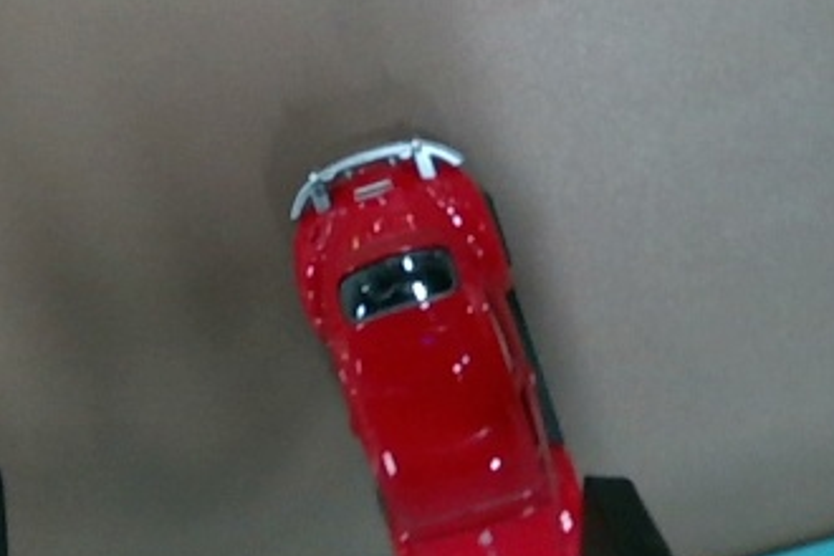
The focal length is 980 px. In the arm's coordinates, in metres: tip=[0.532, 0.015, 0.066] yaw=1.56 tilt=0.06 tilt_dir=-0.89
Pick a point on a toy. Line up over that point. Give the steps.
Toy: pixel (403, 274)
Going straight down, the gripper lands at: (332, 357)
Error right in the picture: about 0.017 m
Error up in the picture: about 0.027 m
Picture right, in the arm's axes = (cos(yaw), sin(yaw)) = (cos(1.56), sin(1.56)) = (0.011, 1.000)
Picture up, in the arm's axes = (-sin(yaw), cos(yaw)) = (-1.000, 0.011)
Move = error right * picture right + error up * picture up = 0.017 * (0.011, 1.000) + 0.027 * (-1.000, 0.011) = (-0.027, 0.017) m
Target = tip + move = (0.532, 0.015) + (-0.027, 0.017) = (0.505, 0.032) m
Length of the move = sqrt((-0.027)^2 + 0.017^2) = 0.032 m
Lined up before the move (within 0.02 m)? 0.032 >= 0.02, so no
